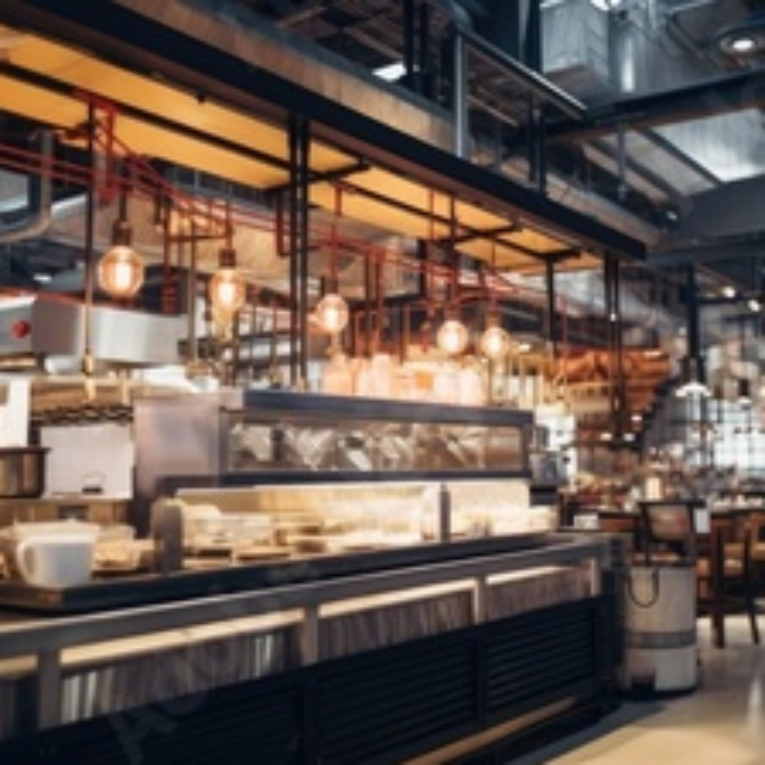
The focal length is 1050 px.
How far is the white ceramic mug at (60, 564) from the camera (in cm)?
308.4
